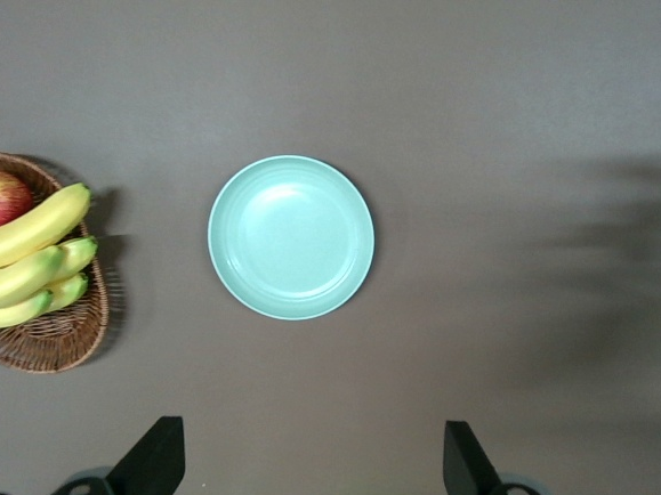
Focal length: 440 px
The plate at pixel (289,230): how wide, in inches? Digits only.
7.8
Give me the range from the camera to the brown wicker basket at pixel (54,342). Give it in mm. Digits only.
584
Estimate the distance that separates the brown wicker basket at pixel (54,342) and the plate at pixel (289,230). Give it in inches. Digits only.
13.8
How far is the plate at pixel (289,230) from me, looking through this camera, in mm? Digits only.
546
